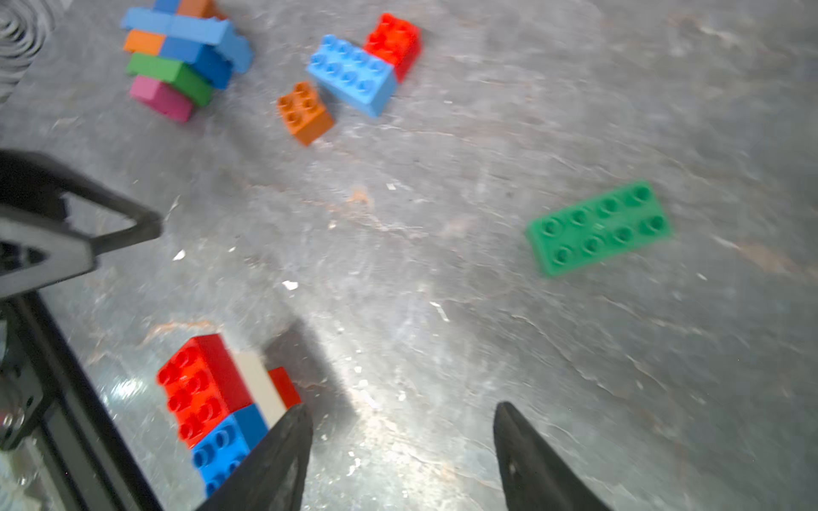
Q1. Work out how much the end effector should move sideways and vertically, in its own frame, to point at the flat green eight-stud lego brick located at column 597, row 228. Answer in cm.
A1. The gripper should go 11 cm to the right and 3 cm up.

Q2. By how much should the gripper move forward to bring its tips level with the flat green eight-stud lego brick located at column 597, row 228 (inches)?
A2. 3 in ahead.

